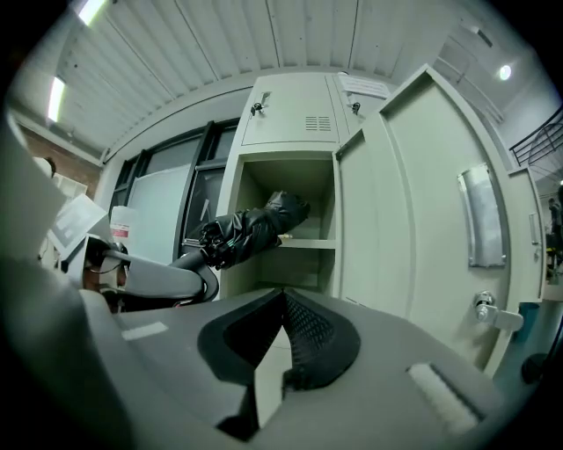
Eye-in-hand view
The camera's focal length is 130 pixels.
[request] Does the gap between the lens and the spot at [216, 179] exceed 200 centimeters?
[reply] Nope
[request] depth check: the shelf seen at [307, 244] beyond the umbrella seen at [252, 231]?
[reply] Yep
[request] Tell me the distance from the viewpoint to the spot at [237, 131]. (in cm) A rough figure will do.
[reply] Looks like 33 centimeters.
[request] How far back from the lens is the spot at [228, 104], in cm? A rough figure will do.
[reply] It's roughly 111 centimeters from the lens.
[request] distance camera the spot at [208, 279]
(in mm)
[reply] Estimated at 125 millimeters.
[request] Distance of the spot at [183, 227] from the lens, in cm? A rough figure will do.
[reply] Depth: 108 centimeters.
